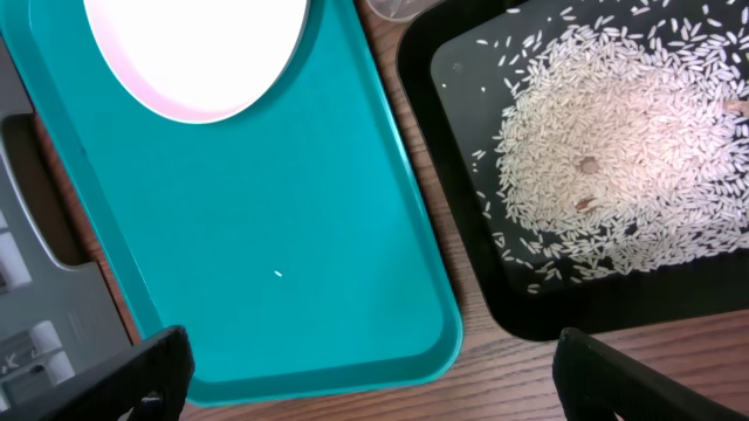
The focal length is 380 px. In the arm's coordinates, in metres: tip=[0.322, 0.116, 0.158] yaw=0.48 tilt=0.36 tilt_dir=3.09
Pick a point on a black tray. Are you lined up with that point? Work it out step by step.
Black tray: pixel (698, 288)
Spot straight below the gripper: (448, 208)
Offset right in the picture ≈ 0.132 m
Offset up in the picture ≈ -0.030 m
Picture right, in the arm's axes = (cos(yaw), sin(yaw)) = (cos(0.48), sin(0.48)) = (0.887, 0.462)
Picture up, in the arm's axes = (-sin(yaw), cos(yaw)) = (-0.462, 0.887)
Move = offset right × picture right + offset up × picture up = 0.132 × (0.887, 0.462) + (-0.030) × (-0.462, 0.887) = (0.131, 0.034) m
New position = tip + move = (0.322, 0.116) + (0.131, 0.034) = (0.453, 0.150) m
Length of the move = √(0.131² + 0.034²) = 0.135 m
Lined up (within 0.02 m)? 0.135 ≥ 0.02, so no
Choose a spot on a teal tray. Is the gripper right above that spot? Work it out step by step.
Teal tray: pixel (266, 192)
Spot straight below the gripper: (448, 208)
Offset right in the picture ≈ -0.140 m
Offset up in the picture ≈ -0.003 m
Picture right, in the arm's axes = (cos(yaw), sin(yaw)) = (cos(0.48), sin(0.48)) = (0.887, 0.462)
Picture up, in the arm's axes = (-sin(yaw), cos(yaw)) = (-0.462, 0.887)
Move = offset right × picture right + offset up × picture up = -0.140 × (0.887, 0.462) + (-0.003) × (-0.462, 0.887) = (-0.123, -0.067) m
New position = tip + move = (0.322, 0.116) + (-0.123, -0.067) = (0.199, 0.049) m
Length of the move = √((-0.123)² + (-0.067)²) = 0.140 m
Lined up (within 0.02 m)? 0.140 ≥ 0.02, so no
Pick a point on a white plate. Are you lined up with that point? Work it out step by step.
White plate: pixel (196, 53)
Spot straight below the gripper: (448, 208)
Offset right in the picture ≈ -0.189 m
Offset up in the picture ≈ 0.100 m
Picture right, in the arm's axes = (cos(yaw), sin(yaw)) = (cos(0.48), sin(0.48)) = (0.887, 0.462)
Picture up, in the arm's axes = (-sin(yaw), cos(yaw)) = (-0.462, 0.887)
Move = offset right × picture right + offset up × picture up = -0.189 × (0.887, 0.462) + 0.100 × (-0.462, 0.887) = (-0.214, 0.001) m
New position = tip + move = (0.322, 0.116) + (-0.214, 0.001) = (0.108, 0.117) m
Length of the move = √((-0.214)² + 0.001²) = 0.214 m
Lined up (within 0.02 m)? 0.214 ≥ 0.02, so no
